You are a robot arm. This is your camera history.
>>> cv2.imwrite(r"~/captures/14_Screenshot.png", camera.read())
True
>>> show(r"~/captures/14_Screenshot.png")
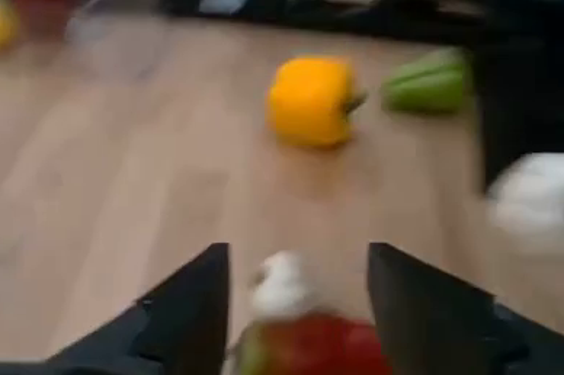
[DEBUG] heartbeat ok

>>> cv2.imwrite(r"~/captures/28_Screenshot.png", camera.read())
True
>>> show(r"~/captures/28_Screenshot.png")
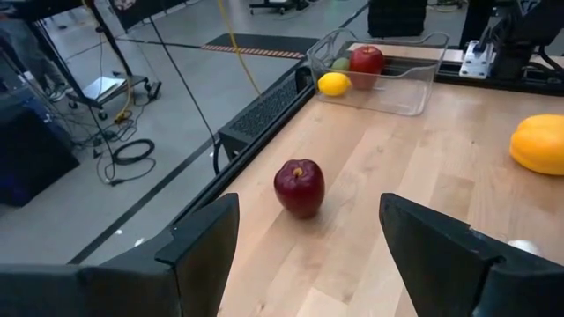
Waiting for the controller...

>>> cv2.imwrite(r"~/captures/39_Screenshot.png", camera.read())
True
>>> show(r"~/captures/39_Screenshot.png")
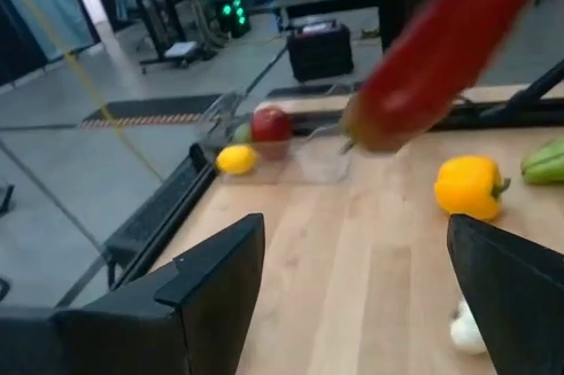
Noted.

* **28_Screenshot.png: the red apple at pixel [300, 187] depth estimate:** 368mm.
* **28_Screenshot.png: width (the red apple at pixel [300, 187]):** 68mm.
